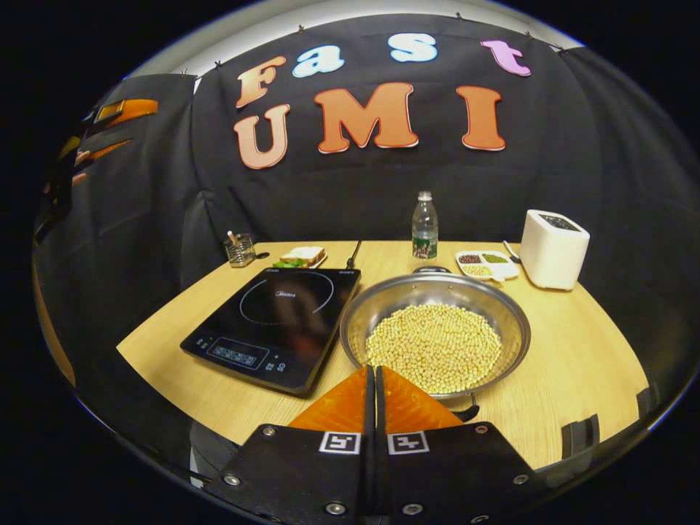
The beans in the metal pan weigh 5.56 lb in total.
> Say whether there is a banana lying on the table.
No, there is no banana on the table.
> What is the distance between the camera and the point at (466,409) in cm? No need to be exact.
about 19 centimetres
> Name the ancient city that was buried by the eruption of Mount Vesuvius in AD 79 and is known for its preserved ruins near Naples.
Pompeii
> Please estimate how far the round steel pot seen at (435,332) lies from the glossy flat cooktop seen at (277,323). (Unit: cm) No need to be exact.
about 25 centimetres
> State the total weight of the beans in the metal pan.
5.56 lb
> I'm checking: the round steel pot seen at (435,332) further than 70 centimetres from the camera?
no
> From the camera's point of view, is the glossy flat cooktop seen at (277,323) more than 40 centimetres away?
no
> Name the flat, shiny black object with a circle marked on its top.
It is an induction cooktop.
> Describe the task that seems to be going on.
A gripper seems to be handling a pan full of round yellow beans, perhaps as part of a cooking task.
